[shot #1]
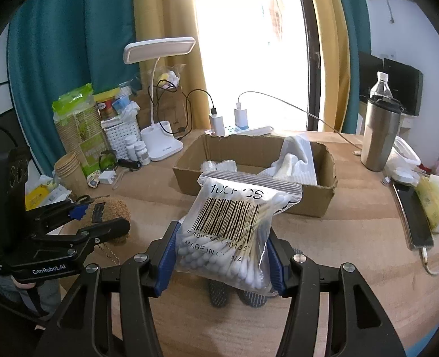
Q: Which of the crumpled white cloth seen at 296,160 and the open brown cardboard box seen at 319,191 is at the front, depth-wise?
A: The open brown cardboard box.
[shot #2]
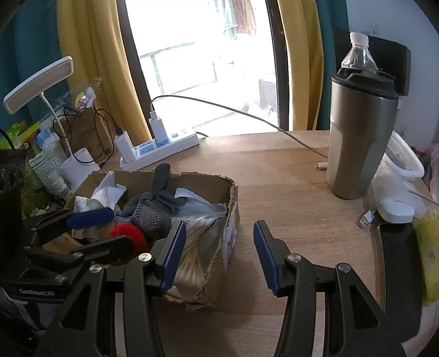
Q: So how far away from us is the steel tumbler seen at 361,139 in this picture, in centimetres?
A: 13.9 cm.
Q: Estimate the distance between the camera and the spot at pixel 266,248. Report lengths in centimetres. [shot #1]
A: 8.9 cm.
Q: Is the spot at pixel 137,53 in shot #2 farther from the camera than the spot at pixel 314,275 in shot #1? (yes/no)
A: Yes.
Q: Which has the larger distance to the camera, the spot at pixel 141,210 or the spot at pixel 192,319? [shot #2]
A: The spot at pixel 141,210.
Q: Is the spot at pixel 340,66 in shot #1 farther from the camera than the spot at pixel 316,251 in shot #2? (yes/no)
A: Yes.
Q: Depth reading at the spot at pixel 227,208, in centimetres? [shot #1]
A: 11.0 cm.
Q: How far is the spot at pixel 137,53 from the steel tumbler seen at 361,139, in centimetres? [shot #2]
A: 77.0 cm.
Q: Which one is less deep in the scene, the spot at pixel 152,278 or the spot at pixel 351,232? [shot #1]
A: The spot at pixel 152,278.
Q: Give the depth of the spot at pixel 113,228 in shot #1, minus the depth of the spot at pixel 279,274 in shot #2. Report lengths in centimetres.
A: 6.8 cm.
